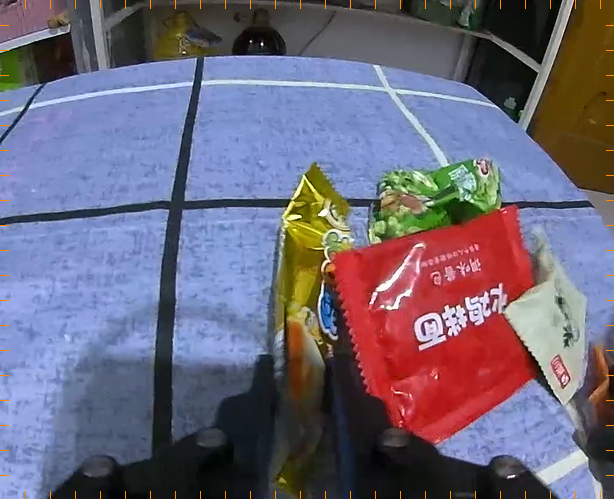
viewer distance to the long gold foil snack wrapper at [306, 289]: 126 millimetres
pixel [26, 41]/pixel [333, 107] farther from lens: pixel [26, 41]
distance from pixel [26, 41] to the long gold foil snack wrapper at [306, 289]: 804 millimetres
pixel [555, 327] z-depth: 131 millimetres
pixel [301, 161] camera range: 215 millimetres
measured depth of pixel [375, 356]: 117 millimetres
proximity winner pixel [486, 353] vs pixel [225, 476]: pixel [225, 476]
